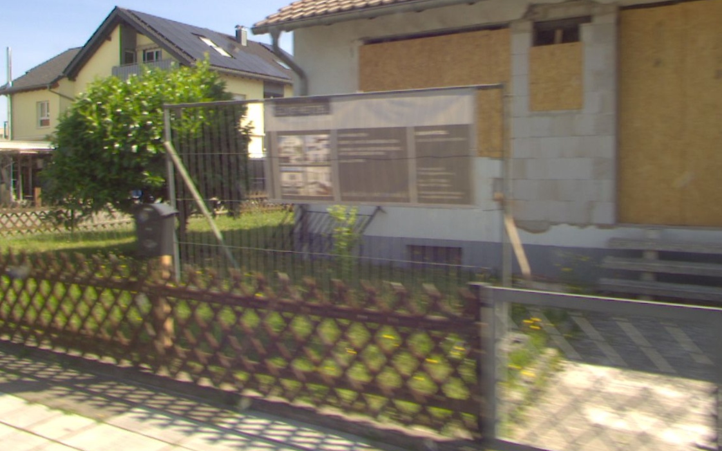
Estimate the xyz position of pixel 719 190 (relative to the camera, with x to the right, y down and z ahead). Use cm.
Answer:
(397, -39, 717)

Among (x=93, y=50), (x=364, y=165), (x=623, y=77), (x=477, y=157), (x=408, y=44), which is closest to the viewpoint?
(x=477, y=157)

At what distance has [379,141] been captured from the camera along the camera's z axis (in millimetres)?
5184

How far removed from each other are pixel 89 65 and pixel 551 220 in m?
38.0

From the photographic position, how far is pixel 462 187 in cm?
493

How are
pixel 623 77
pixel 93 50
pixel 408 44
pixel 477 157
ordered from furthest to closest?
pixel 93 50, pixel 408 44, pixel 623 77, pixel 477 157

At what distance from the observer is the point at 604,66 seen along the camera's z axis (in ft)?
24.0

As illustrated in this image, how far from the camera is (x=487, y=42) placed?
7959mm

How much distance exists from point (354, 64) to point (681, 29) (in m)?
4.12

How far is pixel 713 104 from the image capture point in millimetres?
7115

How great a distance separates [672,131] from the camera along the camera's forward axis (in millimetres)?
7335

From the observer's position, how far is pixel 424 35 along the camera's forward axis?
855 cm

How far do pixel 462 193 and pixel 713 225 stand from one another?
3904 millimetres

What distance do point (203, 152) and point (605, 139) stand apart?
5057 mm

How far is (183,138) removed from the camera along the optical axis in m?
8.12

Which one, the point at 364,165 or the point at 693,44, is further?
the point at 693,44

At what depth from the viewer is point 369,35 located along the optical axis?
878 cm

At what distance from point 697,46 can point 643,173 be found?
4.87 feet

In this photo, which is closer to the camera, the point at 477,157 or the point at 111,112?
the point at 477,157

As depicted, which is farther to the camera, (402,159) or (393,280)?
(393,280)

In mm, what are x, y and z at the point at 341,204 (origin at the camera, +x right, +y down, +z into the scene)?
(-172, -178, 5497)

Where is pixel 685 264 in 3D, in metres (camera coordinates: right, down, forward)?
(3.28, 0.37, 6.58)

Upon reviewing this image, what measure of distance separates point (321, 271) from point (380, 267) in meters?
0.84
